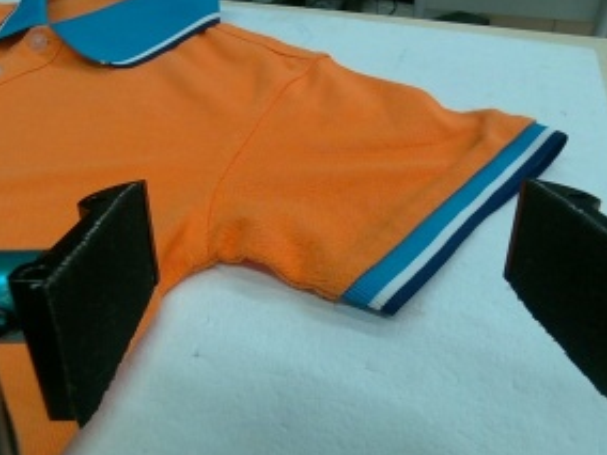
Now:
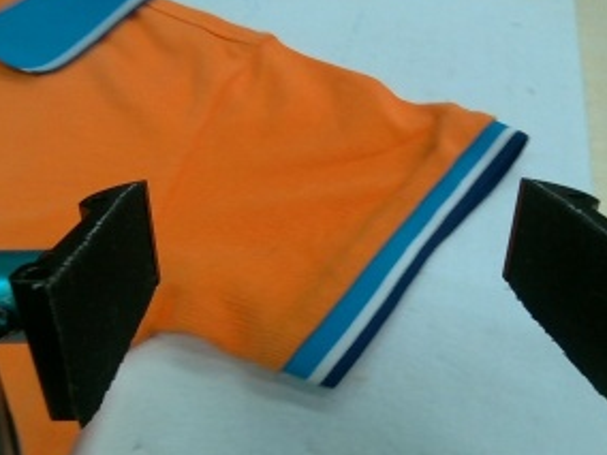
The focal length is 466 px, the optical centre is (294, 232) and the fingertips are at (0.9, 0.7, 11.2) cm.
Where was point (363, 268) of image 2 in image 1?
[418, 224]
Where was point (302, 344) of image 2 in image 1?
[365, 273]
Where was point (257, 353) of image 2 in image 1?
[322, 277]
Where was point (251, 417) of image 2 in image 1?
[310, 337]
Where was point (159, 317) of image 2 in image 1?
[226, 244]
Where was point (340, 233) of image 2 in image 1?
[395, 198]
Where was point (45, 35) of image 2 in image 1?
[123, 37]
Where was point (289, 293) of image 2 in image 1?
[350, 236]
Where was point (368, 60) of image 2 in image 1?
[414, 81]
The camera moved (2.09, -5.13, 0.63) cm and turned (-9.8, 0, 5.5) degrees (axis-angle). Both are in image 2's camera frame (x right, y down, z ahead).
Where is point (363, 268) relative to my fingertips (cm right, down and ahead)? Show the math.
Same point in image 1: (418, 224)
Lens distortion: small
With the camera's turn undone = (418, 224) rotated by (9.8, 0, -5.5) degrees = (415, 131)
Disparity in y = 131 − 268 = -137 px
Pixels from centre = 131 − 232 = -101 px
Depth = (focal length × move down − pixels from centre × move ahead) / disparity = (466 × (-5.13) − (-101) × 0.63) / (-137) = (-2390.58 − (-63.63)) / (-137) = -2326.95 / (-137) = 17.0 cm
Right of the camera = (x − centre x) × depth / focal length = (363 − 294) × 17.0 / 466 = 2.5 cm
Down from the camera = (y − centre y) × depth / focal length = (268 − 232) × 17.0 / 466 = 1.3 cm
Offset = (right, down, depth) − fingertips = (2.5, 1.3, 17.0) − (0.9, 0.7, 11.2) = (1.6, 0.6, 5.8) cm
Between the fingers? no
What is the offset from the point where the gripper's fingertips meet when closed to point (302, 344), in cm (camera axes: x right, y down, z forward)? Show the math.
Same point in image 1: (365, 273)
Lens distortion: small
With the camera's turn undone = (365, 273) rotated by (9.8, 0, -5.5) degrees = (365, 186)
Disparity in y = 186 − 344 = -158 px
Pixels from centre = 186 − 232 = -46 px
Depth = (focal length × move down − pixels from centre × move ahead) / disparity = (466 × (-5.13) − (-46) × 0.63) / (-158) = (-2390.58 − (-28.98)) / (-158) = -2361.6 / (-158) = 14.9 cm
Right of the camera = (x − centre x) × depth / focal length = (302 − 294) × 14.9 / 466 = 0.3 cm
Down from the camera = (y − centre y) × depth / focal length = (344 − 232) × 14.9 / 466 = 3.6 cm
Offset = (right, down, depth) − fingertips = (0.3, 3.6, 14.9) − (0.9, 0.7, 11.2) = (-0.6, 2.9, 3.7) cm
Between the fingers? no
